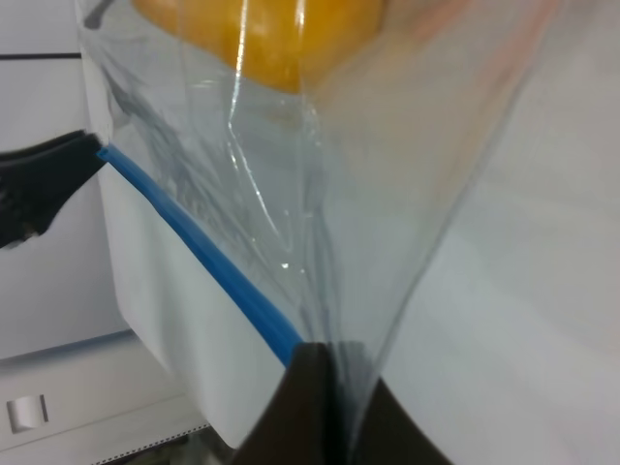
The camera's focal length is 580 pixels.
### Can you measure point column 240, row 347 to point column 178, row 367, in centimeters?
15.5 cm.

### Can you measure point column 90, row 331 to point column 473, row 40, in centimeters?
72.2 cm.

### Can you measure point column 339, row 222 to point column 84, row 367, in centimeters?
88.5 cm.

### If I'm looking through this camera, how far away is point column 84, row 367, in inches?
40.4 in.

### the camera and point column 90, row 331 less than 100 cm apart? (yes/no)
Yes.

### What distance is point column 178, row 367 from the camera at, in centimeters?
53.5 cm.

